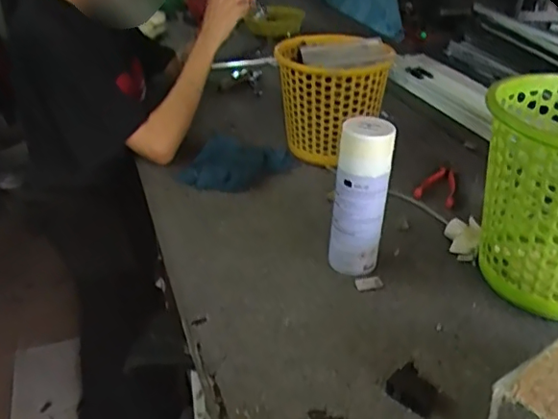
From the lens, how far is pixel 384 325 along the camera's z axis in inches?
28.02

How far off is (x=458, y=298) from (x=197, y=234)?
15.26 inches

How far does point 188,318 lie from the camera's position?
2.346 feet

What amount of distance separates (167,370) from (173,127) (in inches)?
41.91

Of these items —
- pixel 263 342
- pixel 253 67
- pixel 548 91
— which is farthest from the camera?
pixel 253 67

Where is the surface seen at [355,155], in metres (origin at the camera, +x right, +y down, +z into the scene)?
(0.093, -0.066, 0.701)

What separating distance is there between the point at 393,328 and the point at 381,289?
78 mm

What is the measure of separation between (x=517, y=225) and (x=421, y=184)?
1.084 feet

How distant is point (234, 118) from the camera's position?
48.00 inches

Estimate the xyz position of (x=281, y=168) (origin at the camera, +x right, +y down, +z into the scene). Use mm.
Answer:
(5, -74, 1048)

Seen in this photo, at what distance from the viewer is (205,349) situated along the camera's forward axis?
66.4cm

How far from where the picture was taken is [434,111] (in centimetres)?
134.5

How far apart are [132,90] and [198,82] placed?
0.258 m

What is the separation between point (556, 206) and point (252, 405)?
0.389m

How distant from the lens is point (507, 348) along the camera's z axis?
2.244 ft

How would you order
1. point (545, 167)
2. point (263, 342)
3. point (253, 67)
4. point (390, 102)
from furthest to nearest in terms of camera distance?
1. point (253, 67)
2. point (390, 102)
3. point (263, 342)
4. point (545, 167)

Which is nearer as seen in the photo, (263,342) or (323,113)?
(263,342)

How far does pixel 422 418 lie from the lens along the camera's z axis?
0.592m

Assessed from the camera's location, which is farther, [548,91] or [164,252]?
[164,252]

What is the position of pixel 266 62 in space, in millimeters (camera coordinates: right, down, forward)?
(-34, -405, 1600)

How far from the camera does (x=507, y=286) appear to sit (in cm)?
73.3

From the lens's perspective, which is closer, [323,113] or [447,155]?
[323,113]

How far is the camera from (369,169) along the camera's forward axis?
0.708 metres
